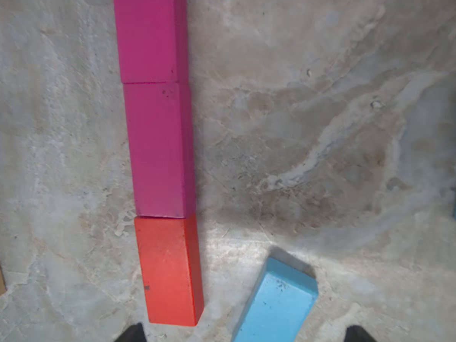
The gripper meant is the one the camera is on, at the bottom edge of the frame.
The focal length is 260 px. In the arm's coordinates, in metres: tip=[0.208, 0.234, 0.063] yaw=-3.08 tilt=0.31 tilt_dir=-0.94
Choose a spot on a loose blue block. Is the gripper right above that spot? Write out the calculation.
Loose blue block: pixel (271, 313)
Where the gripper would land: (263, 283)
Gap right in the picture ≈ 0.004 m
Gap up in the picture ≈ -0.016 m
Picture right, in the arm's axes = (cos(yaw), sin(yaw)) = (cos(-3.08), sin(-3.08)) = (-0.998, -0.062)
Picture up, in the arm's axes = (-sin(yaw), cos(yaw)) = (0.062, -0.998)
Move = gap right × picture right + gap up × picture up = 0.004 × (-0.998, -0.062) + (-0.016) × (0.062, -0.998) = (-0.005, 0.016) m
Target = tip + move = (0.208, 0.234) + (-0.005, 0.016) = (0.203, 0.250) m
Distance to move = √((-0.005)² + 0.016²) = 0.017 m
Lined up (within 0.02 m)? 0.017 < 0.02, so yes
